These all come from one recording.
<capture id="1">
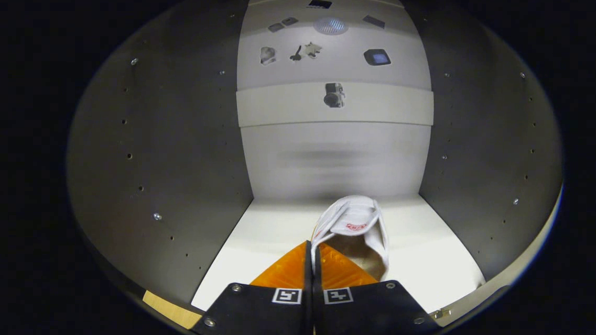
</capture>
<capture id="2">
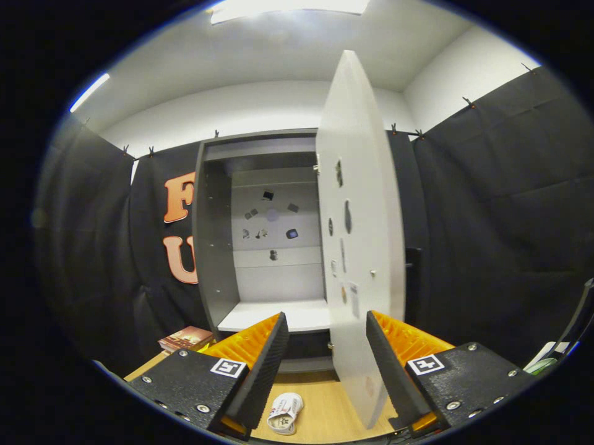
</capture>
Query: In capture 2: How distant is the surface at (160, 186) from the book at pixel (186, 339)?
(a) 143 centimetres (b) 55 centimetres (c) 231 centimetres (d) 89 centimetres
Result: d
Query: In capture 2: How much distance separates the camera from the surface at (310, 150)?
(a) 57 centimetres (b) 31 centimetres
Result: a
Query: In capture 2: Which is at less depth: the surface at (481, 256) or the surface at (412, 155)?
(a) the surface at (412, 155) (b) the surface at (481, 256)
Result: b
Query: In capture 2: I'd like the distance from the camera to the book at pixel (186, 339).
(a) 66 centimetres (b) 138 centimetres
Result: a
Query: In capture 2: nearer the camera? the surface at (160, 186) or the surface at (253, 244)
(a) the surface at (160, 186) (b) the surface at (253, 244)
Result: b
